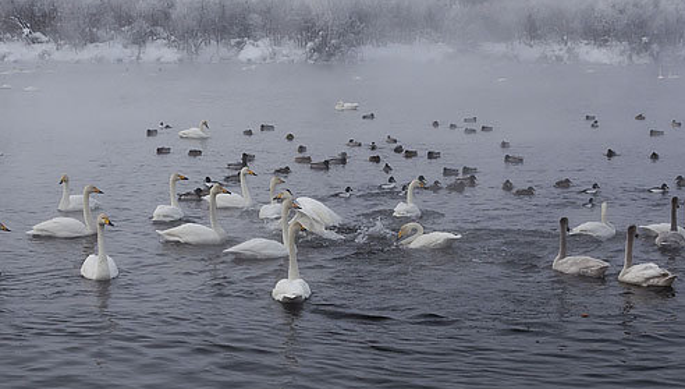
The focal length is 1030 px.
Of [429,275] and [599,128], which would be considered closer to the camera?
[429,275]

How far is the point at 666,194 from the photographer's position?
2255cm

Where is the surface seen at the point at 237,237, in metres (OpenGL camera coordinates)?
(-1.87, -0.76, -18.43)

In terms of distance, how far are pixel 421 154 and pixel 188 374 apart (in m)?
18.8

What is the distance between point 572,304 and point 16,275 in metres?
8.31

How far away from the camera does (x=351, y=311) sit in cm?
1369

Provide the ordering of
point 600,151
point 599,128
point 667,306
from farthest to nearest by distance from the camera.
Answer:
point 599,128, point 600,151, point 667,306

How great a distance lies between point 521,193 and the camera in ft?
72.8

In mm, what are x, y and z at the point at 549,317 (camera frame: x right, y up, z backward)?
(2678, -1581, -13443)

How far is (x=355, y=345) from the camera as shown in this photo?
12284 millimetres

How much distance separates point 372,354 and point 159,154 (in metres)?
18.7

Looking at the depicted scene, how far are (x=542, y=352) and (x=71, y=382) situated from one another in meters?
5.29

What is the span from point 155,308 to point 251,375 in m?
3.09

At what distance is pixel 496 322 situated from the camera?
13188 millimetres

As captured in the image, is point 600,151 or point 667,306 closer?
point 667,306

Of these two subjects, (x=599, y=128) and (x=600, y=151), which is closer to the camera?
(x=600, y=151)

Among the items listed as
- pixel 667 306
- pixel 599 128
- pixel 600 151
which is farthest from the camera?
pixel 599 128

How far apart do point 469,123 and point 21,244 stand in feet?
70.2

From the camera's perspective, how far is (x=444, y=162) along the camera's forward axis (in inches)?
1098

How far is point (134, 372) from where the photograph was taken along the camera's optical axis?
11.4 meters

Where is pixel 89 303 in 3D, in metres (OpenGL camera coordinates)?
(-3.46, -1.48, -14.25)

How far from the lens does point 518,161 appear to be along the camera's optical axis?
26895 millimetres

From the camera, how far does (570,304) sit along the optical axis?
14033 mm
